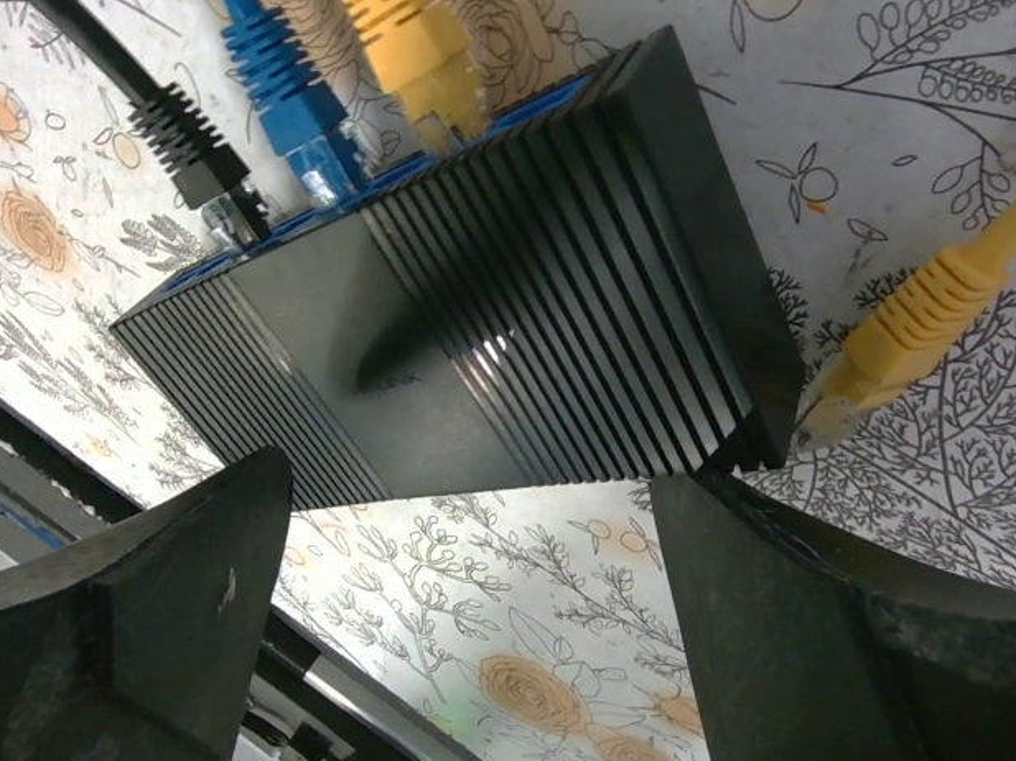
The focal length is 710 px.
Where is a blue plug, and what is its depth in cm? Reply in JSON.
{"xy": [300, 109], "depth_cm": 12.3}
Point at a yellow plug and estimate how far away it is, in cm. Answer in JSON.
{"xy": [417, 40], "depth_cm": 10.5}
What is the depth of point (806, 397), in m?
0.13
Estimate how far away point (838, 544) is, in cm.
9.0
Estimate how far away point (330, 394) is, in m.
0.15
